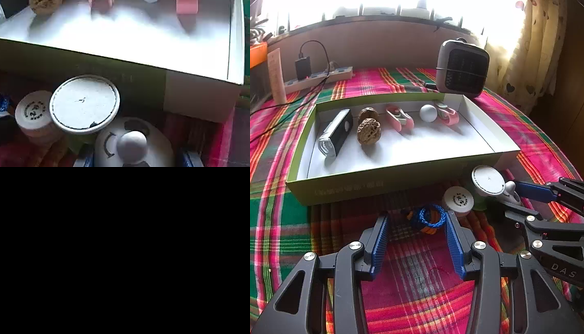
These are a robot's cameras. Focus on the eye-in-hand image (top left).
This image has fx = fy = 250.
**Grasp planning: width of the white lid at [83, 102] in mm?**
It measures about 35 mm.

**distance the knob at [133, 165] and the white lid at [83, 102]
Give it in mm.**
Somewhere around 37 mm.

**Quick one: depth of the green-and-white tray at [202, 92] in mm?**
It's about 121 mm away.

